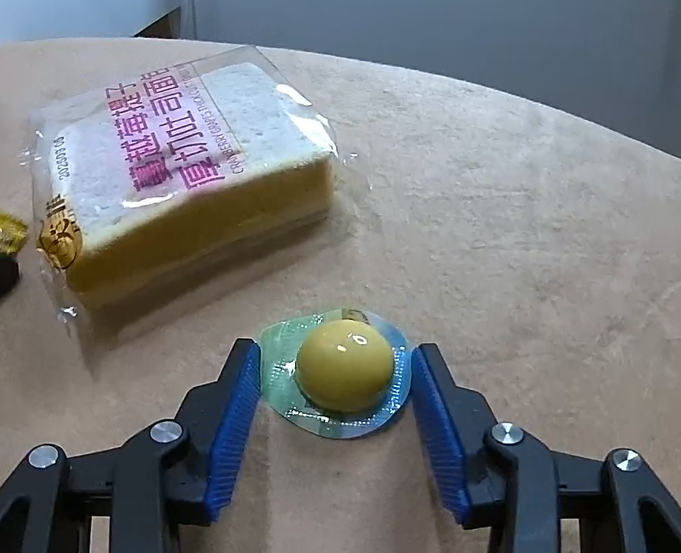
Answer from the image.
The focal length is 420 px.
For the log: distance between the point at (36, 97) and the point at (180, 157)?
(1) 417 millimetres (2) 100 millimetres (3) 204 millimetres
3
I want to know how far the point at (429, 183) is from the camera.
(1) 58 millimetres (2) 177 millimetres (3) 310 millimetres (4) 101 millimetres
2
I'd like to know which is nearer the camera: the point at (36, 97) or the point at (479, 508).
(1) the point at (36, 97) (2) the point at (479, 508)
2
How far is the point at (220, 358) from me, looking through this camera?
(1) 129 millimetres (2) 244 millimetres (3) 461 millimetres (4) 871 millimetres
1
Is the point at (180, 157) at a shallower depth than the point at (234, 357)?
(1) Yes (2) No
2
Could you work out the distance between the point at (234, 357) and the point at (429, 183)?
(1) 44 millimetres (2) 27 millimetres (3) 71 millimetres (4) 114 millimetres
4
